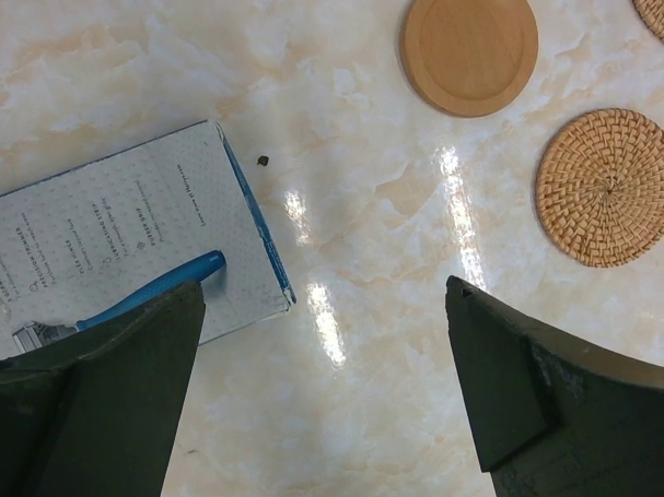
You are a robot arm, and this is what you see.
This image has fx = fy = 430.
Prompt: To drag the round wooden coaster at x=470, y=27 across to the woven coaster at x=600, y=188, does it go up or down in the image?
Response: down

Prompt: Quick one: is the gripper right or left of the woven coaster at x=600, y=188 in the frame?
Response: left

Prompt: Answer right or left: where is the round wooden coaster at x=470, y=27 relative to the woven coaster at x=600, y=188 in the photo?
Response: left

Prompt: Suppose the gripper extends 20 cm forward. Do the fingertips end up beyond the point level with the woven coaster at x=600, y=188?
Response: yes

